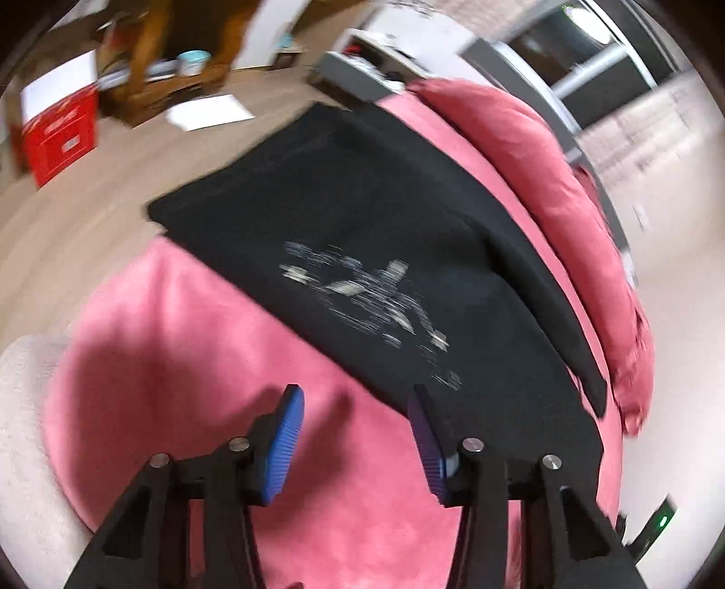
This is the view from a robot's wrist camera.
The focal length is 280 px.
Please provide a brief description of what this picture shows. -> Two dark gripper fingers are positioned above a pink-covered bed on which a black garment with a pale printed design is spread out, with a red and white box on the floor nearby.
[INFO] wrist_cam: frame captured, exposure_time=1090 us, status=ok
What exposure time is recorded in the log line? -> The recorded exposure time is 1090 us.
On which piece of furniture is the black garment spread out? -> Bed
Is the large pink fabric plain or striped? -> Plain
depth of the spot at pixel (403, 83)
Measure in mm. Leave out the unit. -> 1197
The point at (362, 217) is how far from the camera? Measure in mm. Leave out the unit. -> 215
Could you estimate how far the spot at pixel (292, 92) is from the camera? Measure in mm. Leave out the unit. -> 1089
What depth does the camera see the spot at pixel (418, 484) at? Measure in mm. Leave out the unit. -> 164
